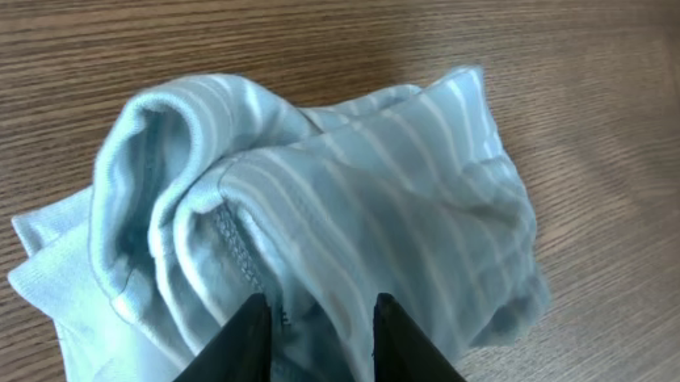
- What distance along the pointing axis separates the jaws from the garment at pixel (323, 206), in meters?
- 0.024 metres from the fingertips.
- camera image wise should i go up or down to be aiming at the garment at pixel (323, 206)
- Nudge it up.
